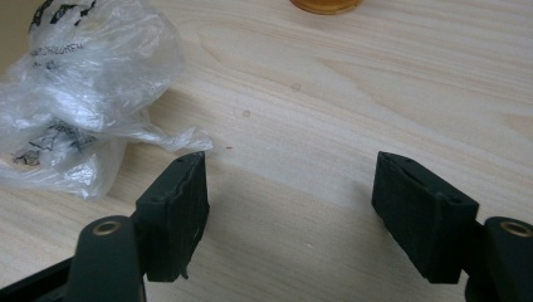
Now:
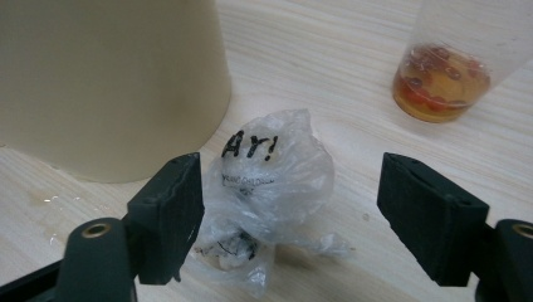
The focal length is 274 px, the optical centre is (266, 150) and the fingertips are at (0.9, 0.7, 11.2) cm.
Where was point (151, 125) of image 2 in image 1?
out of view
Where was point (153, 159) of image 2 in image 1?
out of view
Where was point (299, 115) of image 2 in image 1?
out of view
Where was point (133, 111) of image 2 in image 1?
out of view
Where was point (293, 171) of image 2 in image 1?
[113, 36]
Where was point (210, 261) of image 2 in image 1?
[14, 163]
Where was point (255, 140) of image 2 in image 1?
[66, 6]
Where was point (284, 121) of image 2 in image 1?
out of view
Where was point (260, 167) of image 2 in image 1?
[67, 33]
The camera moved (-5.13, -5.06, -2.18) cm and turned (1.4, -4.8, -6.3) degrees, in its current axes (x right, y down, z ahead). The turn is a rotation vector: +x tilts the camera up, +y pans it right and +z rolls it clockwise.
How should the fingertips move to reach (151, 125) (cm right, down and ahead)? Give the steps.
Same point in image 1: out of view, so can't triangulate
Depth ≈ 13.4 cm
Right of the camera = (x − centre x) × depth / focal length = (151 − 266) × 13.4 / 274 = -5.6 cm
Down from the camera = (y − centre y) × depth / focal length = (125 − 150) × 13.4 / 274 = -1.2 cm
From the fingertips = (right, down, depth) − fingertips = (-5.6, -1.2, 13.4) − (0.9, 0.7, 11.2) = (-6.5, -1.9, 2.2) cm
If I closed now, would that point be between the fingertips? no
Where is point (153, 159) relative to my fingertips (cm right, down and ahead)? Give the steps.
Same point in image 1: out of view, so can't triangulate
Depth ≈ 15.4 cm
Right of the camera = (x − centre x) × depth / focal length = (153 − 266) × 15.4 / 274 = -6.4 cm
Down from the camera = (y − centre y) × depth / focal length = (159 − 150) × 15.4 / 274 = 0.5 cm
From the fingertips = (right, down, depth) − fingertips = (-6.4, 0.5, 15.4) − (0.9, 0.7, 11.2) = (-7.3, -0.2, 4.2) cm
If I closed now, would that point be between the fingertips? no
